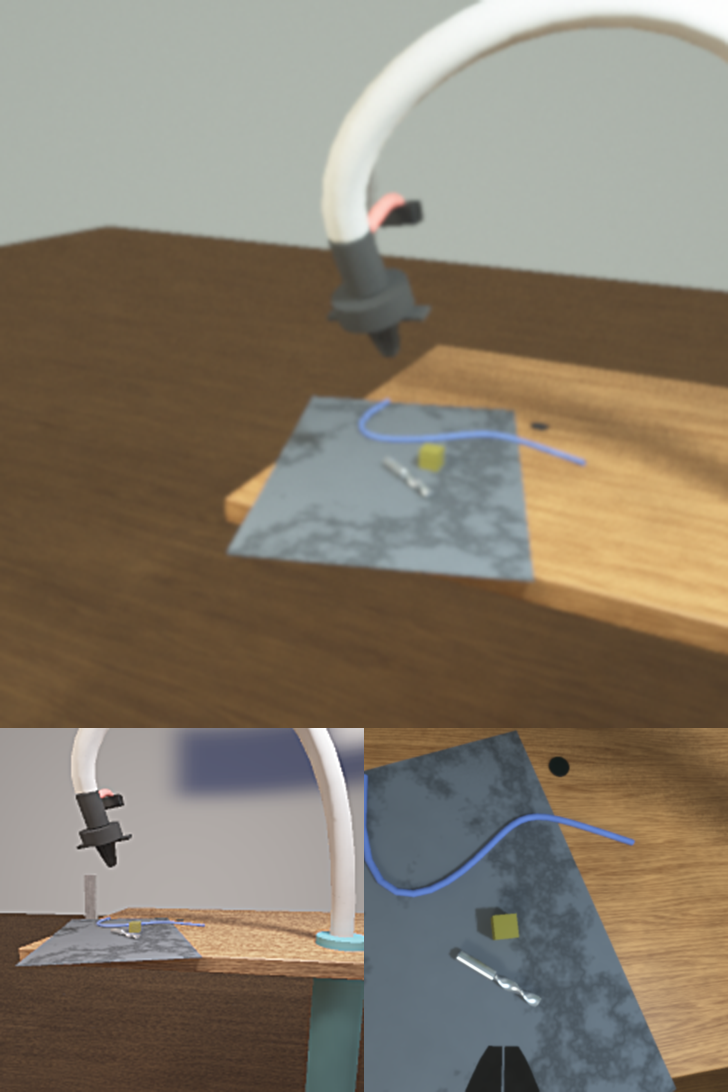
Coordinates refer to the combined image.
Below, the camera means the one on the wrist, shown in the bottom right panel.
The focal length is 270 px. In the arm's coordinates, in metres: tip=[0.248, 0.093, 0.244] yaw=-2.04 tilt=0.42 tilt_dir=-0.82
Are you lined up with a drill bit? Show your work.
Drill bit: at (492, 975)
Going straight down, the gripper lands at: (481, 996)
Offset right in the image ≈ 0.009 m
Offset up in the image ≈ 0.022 m
Image right, in the arm's axes = (cos(yaw), sin(yaw)) = (cos(-2.04), sin(-2.04)) = (-0.452, -0.892)
Image up, in the arm's axes = (-sin(yaw), cos(yaw)) = (0.892, -0.452)
Move = offset right × image right + offset up × image up = 0.009 × (-0.452, -0.892) + 0.022 × (0.892, -0.452) = (0.016, -0.018) m
New position = tip + move = (0.248, 0.093) + (0.016, -0.018) = (0.264, 0.075) m
Length of the move = √(0.016² + (-0.018)²) = 0.024 m
Lined up (within 0.02 m)? 0.024 ≥ 0.02, so no
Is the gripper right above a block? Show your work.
Block: at (504, 926)
Going straight down, the gripper lands at: (481, 996)
Offset right in the image ≈ 0.019 m
Offset up in the image ≈ 0.068 m
Image right, in the arm's axes = (cos(yaw), sin(yaw)) = (cos(-2.04), sin(-2.04)) = (-0.452, -0.892)
Image up, in the arm's axes = (-sin(yaw), cos(yaw)) = (0.892, -0.452)
Move = offset right × image right + offset up × image up = 0.019 × (-0.452, -0.892) + 0.068 × (0.892, -0.452) = (0.052, -0.048) m
New position = tip + move = (0.248, 0.093) + (0.052, -0.048) = (0.300, 0.045) m
Length of the move = √(0.052² + (-0.048)²) = 0.071 m
Lined up (within 0.02 m)? 0.071 ≥ 0.02, so no
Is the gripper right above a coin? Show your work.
Coin: at (558, 766)
Going straight down, the gripper lands at: (481, 996)
Offset right in the image ≈ 0.083 m
Offset up in the image ≈ 0.259 m
Image right, in the arm's axes = (cos(yaw), sin(yaw)) = (cos(-2.04), sin(-2.04)) = (-0.452, -0.892)
Image up, in the arm's axes = (-sin(yaw), cos(yaw)) = (0.892, -0.452)
Move = offset right × image right + offset up × image up = 0.083 × (-0.452, -0.892) + 0.259 × (0.892, -0.452) = (0.194, -0.191) m
New position = tip + move = (0.248, 0.093) + (0.194, -0.191) = (0.442, -0.098) m
Length of the move = √(0.194² + (-0.191)²) = 0.272 m
Lined up (within 0.02 m)? 0.272 ≥ 0.02, so no
